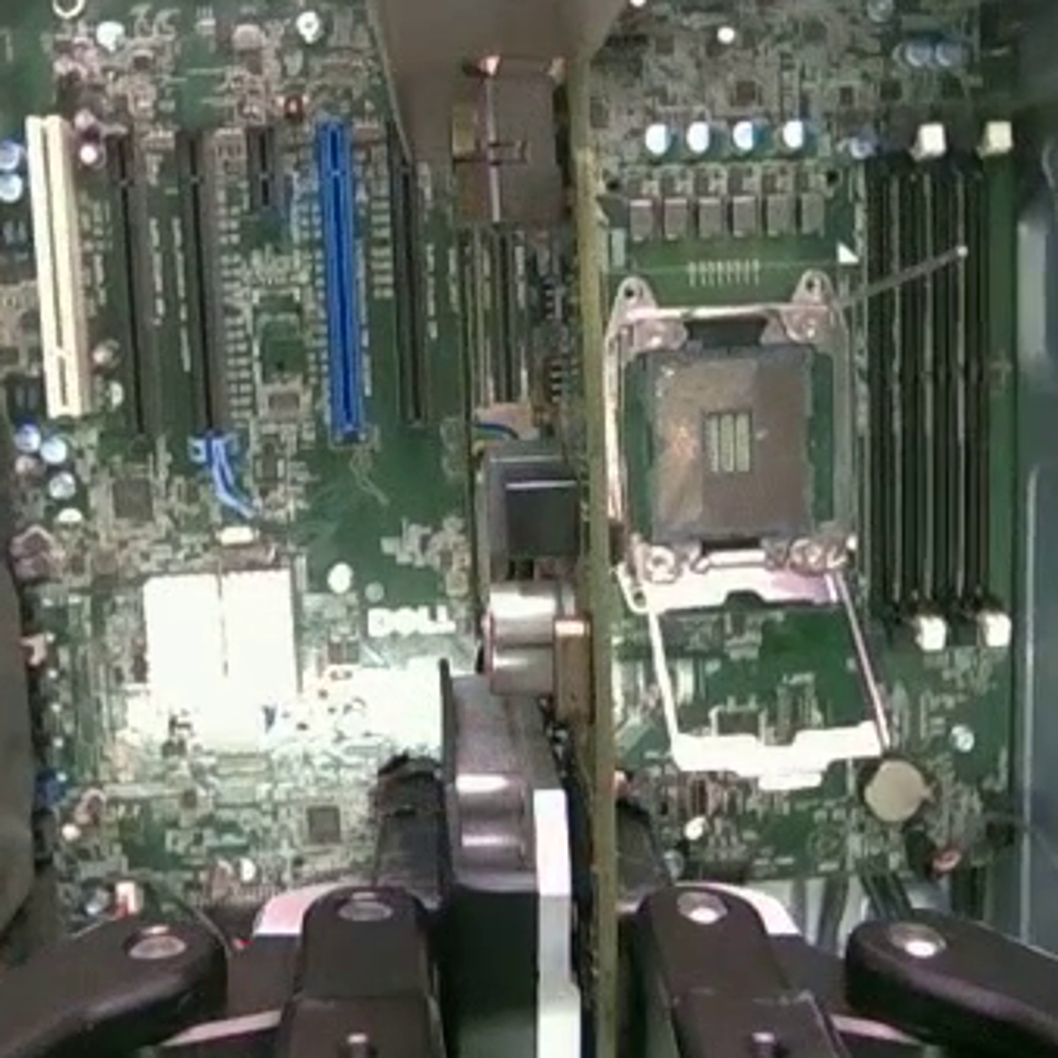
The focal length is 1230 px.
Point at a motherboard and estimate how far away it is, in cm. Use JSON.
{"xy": [269, 360], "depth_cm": 36.9}
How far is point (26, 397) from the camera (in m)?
0.363
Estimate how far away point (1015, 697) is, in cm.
39.0
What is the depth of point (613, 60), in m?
0.364
